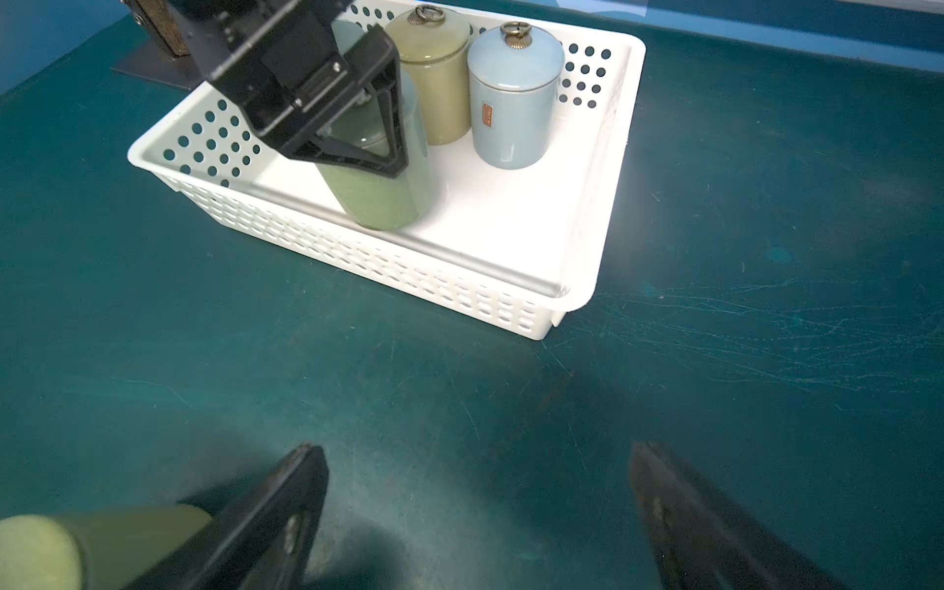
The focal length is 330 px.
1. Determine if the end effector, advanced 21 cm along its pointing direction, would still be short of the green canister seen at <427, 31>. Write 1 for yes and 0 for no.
1
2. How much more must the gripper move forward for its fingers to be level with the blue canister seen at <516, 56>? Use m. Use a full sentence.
The approach-axis offset between the TCP and the blue canister seen at <516, 56> is 0.248 m.
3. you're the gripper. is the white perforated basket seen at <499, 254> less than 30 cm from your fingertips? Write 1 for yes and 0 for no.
1
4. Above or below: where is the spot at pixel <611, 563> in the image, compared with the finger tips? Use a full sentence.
In the image, the spot at pixel <611, 563> is below the finger tips.
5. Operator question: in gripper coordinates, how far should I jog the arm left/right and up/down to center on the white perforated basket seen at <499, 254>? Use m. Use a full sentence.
To line the gripper up with the white perforated basket seen at <499, 254> in its own frame, it should move 0.022 m right and 0.023 m down.
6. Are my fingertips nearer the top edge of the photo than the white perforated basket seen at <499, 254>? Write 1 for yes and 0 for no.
0.
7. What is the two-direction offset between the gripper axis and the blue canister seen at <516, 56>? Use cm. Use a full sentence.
Aligning the claw with the blue canister seen at <516, 56> in the gripper's own frame takes 3.3 cm right and 12.0 cm up.
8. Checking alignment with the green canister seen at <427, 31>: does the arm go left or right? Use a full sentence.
In the photo, the green canister seen at <427, 31> is found to the left of the gripper.
